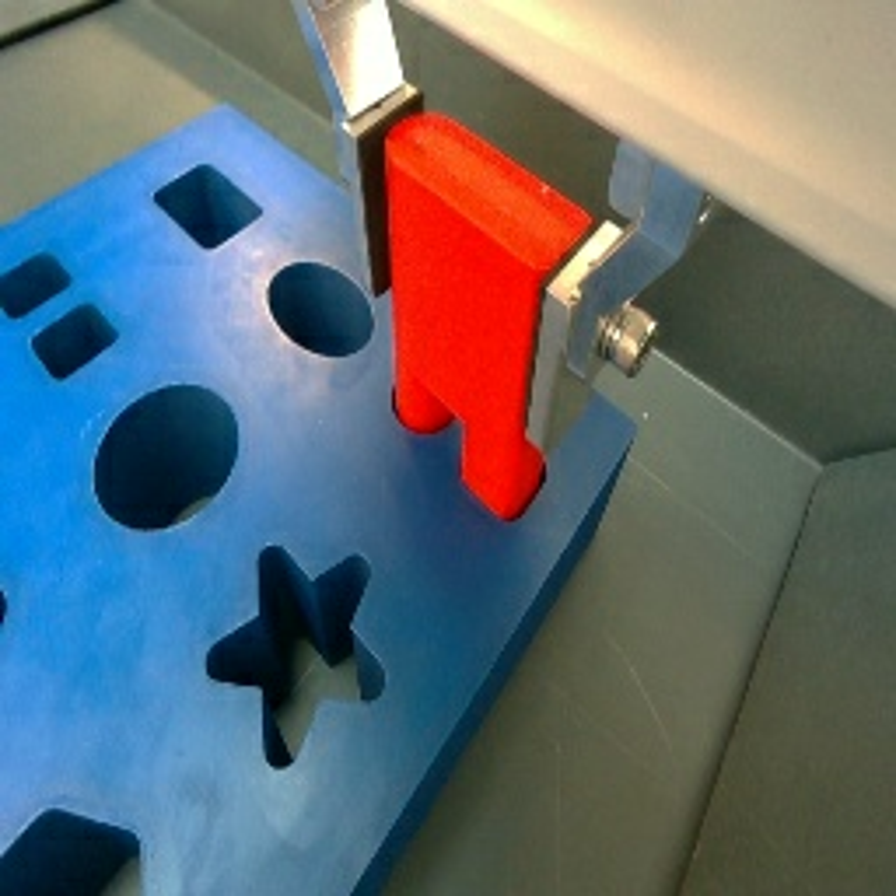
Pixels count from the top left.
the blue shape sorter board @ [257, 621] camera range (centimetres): 15
